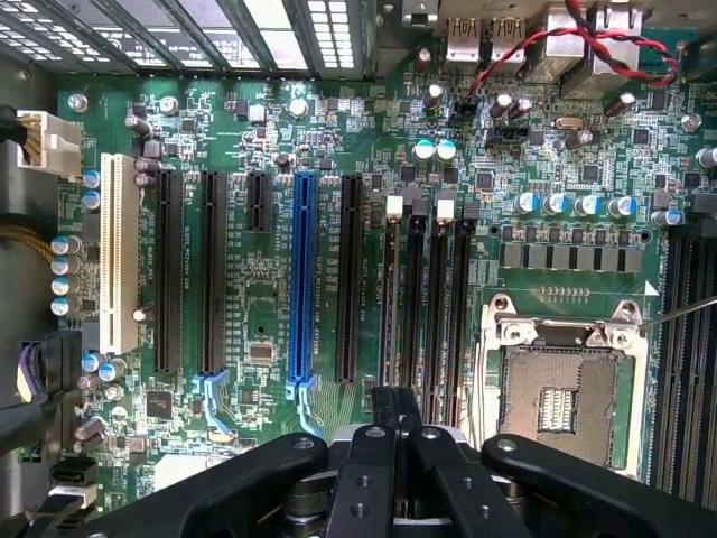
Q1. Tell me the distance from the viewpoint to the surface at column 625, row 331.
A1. Around 7.4 inches

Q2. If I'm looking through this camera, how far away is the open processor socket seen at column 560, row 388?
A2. Around 7.7 inches

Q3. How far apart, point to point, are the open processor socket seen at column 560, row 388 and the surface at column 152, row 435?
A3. Around 7.5 inches

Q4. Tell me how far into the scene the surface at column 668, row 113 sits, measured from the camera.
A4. Around 7.5 inches

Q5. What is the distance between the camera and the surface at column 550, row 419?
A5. Around 7.8 inches

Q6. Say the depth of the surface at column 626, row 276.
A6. Around 7.6 inches

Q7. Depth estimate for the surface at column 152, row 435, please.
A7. Around 8.1 inches

